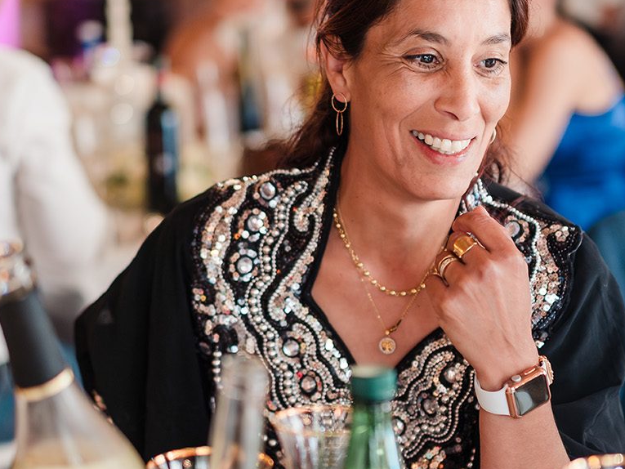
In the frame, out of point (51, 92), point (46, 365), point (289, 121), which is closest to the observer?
point (46, 365)

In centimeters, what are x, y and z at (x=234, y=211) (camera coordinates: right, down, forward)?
(-9, -3, 158)

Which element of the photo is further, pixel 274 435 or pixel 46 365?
pixel 274 435

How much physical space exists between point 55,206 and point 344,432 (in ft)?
6.18

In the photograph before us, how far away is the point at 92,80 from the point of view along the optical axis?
12.2 feet

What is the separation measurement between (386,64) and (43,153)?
1.31 meters

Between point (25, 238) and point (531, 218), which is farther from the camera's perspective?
point (25, 238)

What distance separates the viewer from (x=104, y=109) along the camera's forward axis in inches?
138

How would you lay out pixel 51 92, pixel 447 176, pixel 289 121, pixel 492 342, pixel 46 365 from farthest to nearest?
pixel 289 121, pixel 51 92, pixel 447 176, pixel 492 342, pixel 46 365

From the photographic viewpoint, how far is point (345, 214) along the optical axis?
161cm

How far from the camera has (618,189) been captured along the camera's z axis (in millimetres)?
3415

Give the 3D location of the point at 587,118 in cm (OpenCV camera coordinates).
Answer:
(75, -32, 343)

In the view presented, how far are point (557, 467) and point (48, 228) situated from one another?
163cm

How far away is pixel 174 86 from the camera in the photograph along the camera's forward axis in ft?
12.1

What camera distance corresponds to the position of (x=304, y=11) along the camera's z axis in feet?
14.8

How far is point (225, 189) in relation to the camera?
161cm

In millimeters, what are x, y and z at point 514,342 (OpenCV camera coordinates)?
(201, 108, 1260)

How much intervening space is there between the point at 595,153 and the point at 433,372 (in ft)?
6.84

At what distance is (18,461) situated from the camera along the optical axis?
2.84 feet

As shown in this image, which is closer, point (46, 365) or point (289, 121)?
point (46, 365)

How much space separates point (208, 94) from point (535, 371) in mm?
2474

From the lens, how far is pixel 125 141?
3440mm

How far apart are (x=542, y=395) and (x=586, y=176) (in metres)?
2.27
